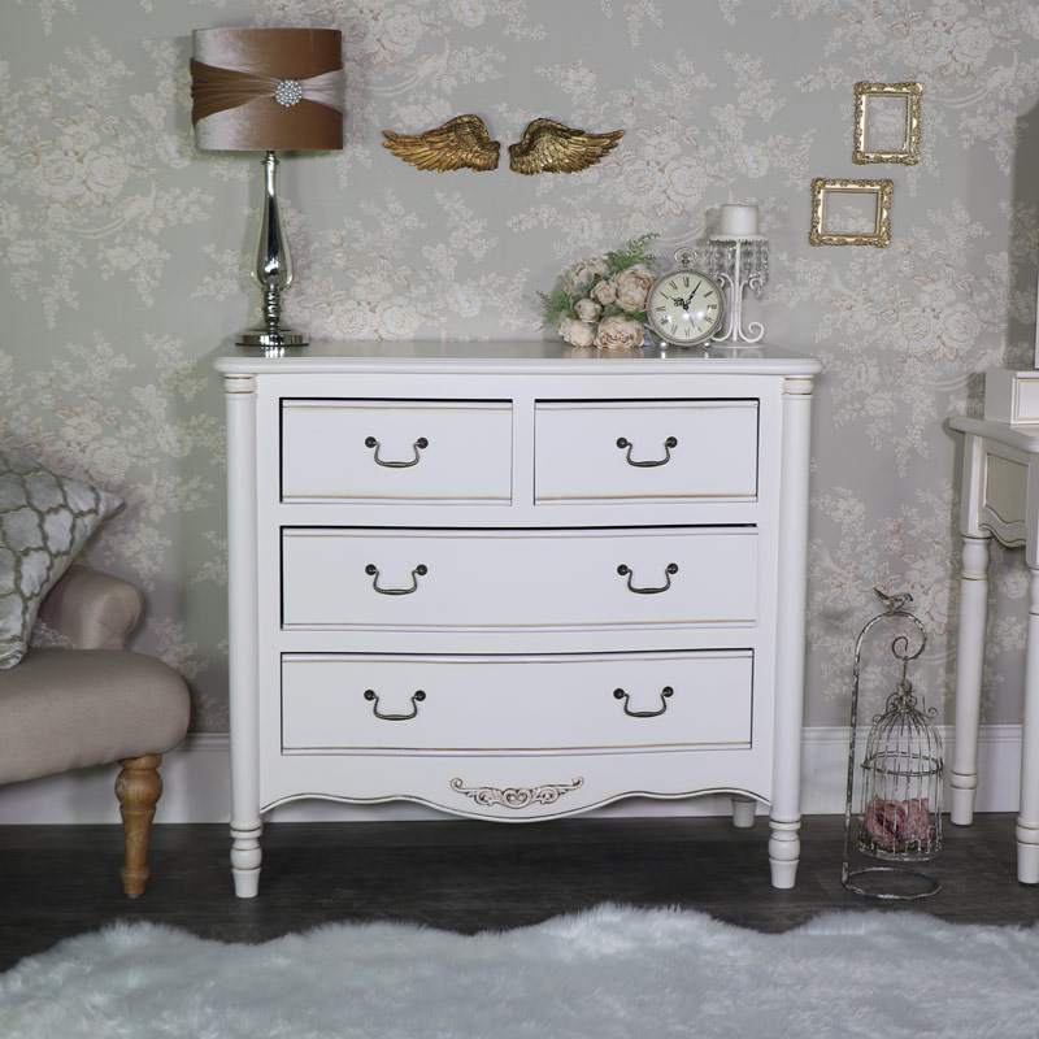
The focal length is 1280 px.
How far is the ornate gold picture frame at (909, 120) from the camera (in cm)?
285.0
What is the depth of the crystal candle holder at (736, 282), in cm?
283.0
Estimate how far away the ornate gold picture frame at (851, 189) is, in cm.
287.7
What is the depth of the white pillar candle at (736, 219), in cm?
272.3
